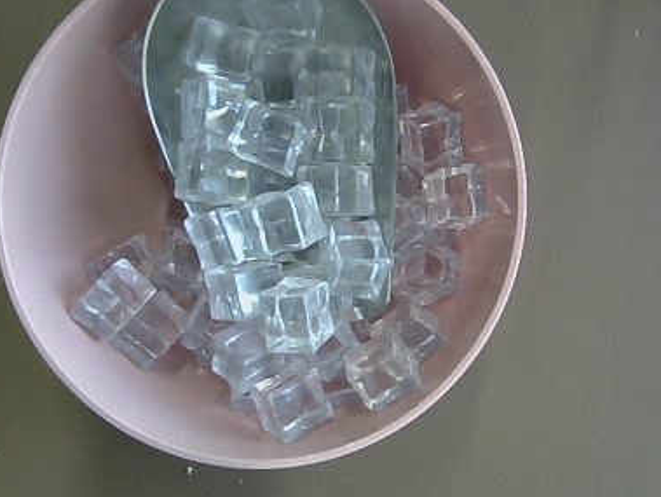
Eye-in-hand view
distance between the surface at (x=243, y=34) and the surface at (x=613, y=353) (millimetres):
227
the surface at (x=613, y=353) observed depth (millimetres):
382
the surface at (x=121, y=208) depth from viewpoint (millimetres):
376
